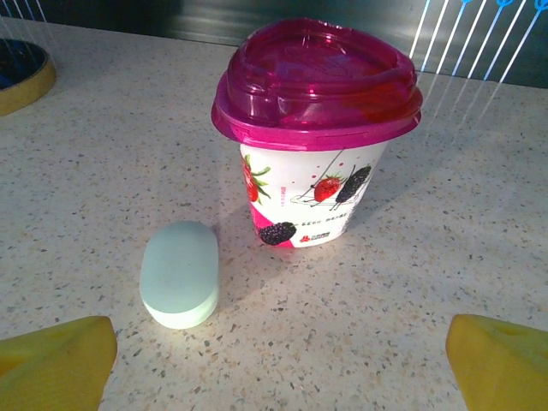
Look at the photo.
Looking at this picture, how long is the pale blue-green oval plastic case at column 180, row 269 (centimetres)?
5.9 cm
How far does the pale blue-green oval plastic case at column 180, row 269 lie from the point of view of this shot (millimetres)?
175 mm
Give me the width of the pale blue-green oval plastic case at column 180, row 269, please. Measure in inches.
1.6 in
